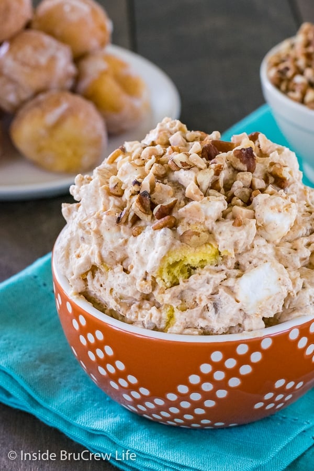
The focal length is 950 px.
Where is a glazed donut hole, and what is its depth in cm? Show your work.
Position in the image: (60, 132)
Opposite edges: (14, 119), (105, 145)
Size in pixels = √((105 - 14)² + (145 - 119)²) = 95 px
True size ≈ 4.2 cm
Distance = focal length · true size / size in pixels = 950 · 4.2 / 95 = 42.0 cm
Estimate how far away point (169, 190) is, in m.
0.27
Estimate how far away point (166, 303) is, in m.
0.26
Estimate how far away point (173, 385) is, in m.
0.27
